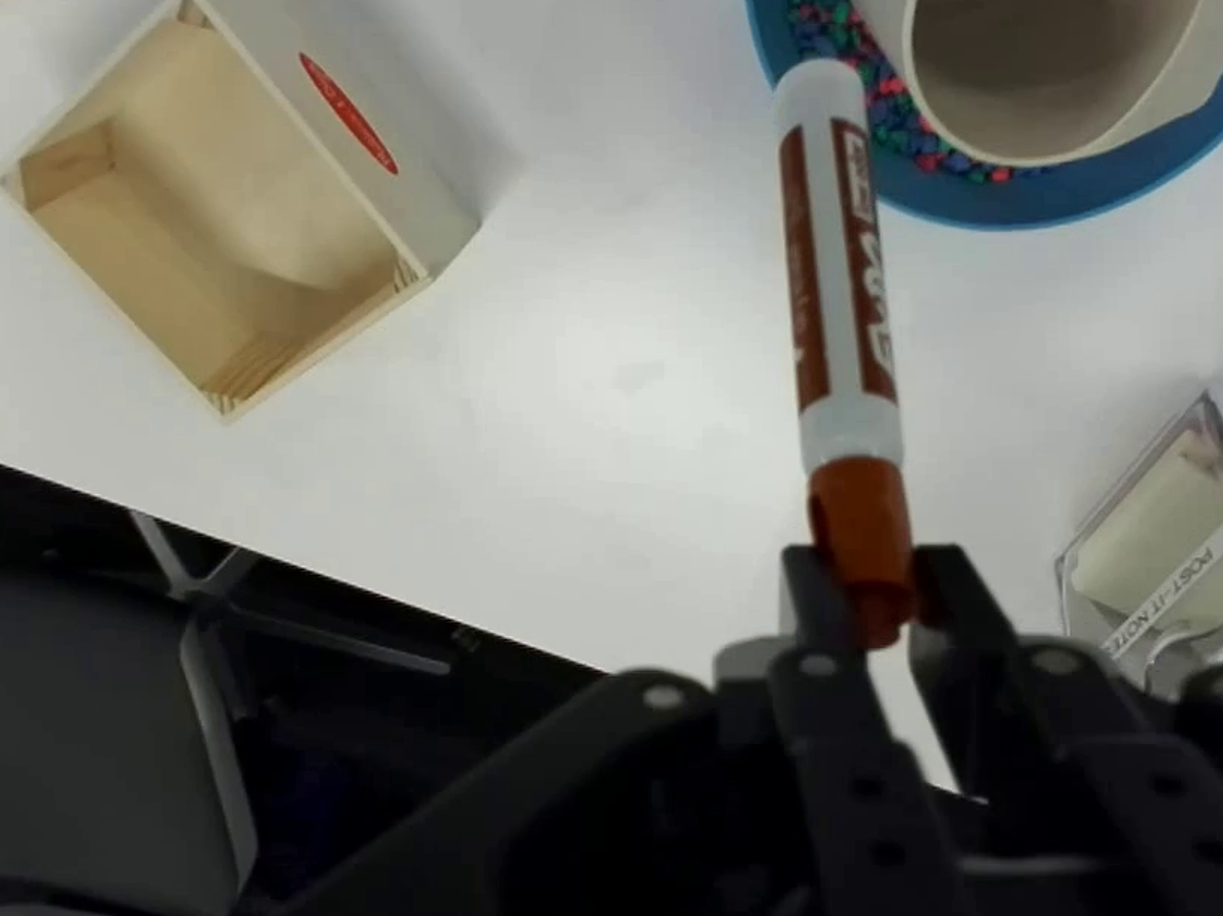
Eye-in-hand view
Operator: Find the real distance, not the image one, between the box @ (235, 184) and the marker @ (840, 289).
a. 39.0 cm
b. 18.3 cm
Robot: a
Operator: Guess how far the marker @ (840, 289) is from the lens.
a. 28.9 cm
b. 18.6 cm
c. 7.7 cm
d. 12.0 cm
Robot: b
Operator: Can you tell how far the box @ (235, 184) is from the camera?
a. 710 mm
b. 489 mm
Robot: b
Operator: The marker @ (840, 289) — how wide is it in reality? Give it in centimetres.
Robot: 1.6 cm
